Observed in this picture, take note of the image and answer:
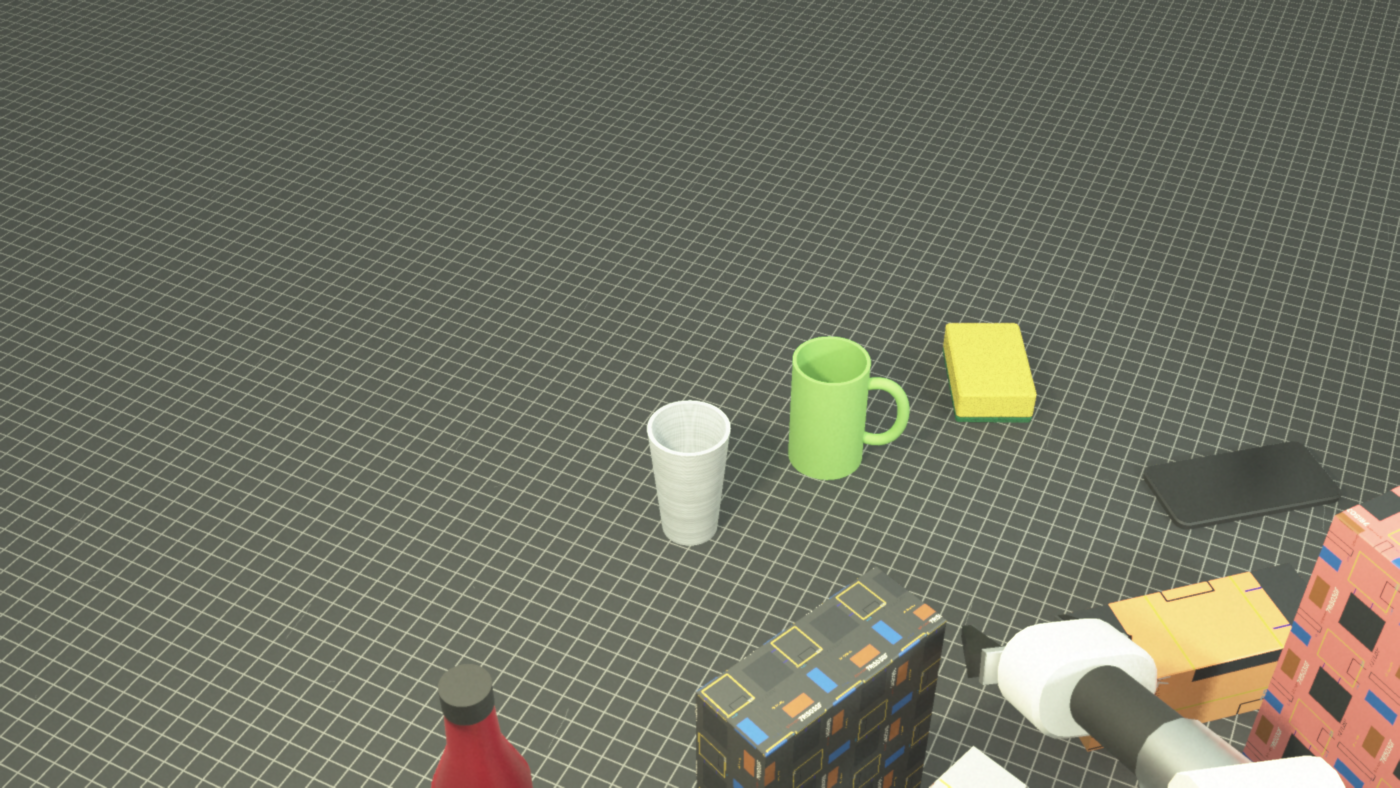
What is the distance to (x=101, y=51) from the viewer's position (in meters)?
1.894

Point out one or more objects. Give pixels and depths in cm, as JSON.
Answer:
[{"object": "sponge", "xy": [988, 373], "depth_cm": 133.7}, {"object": "phone", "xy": [1240, 485], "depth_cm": 126.1}]

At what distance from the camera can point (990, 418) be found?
1333 millimetres

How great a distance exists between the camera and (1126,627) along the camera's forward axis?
105.9cm

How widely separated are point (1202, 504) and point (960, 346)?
0.855ft

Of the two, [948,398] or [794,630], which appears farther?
[948,398]

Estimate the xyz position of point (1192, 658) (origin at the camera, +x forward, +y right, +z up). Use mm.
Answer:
(1037, 348, -187)

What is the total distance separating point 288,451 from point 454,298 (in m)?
0.257

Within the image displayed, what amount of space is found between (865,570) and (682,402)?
20.3cm

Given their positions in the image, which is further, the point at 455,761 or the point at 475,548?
the point at 475,548

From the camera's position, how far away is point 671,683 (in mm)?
1111

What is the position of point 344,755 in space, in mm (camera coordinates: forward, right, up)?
(1062, -257, -261)

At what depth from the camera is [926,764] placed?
3.459 feet

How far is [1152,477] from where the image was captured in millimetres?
1269

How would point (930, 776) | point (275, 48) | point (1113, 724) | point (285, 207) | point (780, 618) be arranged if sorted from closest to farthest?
point (1113, 724) < point (930, 776) < point (780, 618) < point (285, 207) < point (275, 48)

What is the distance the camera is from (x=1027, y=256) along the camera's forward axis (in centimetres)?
153.7

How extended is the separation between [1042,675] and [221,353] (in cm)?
89.7

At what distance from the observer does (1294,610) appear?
3.513 feet
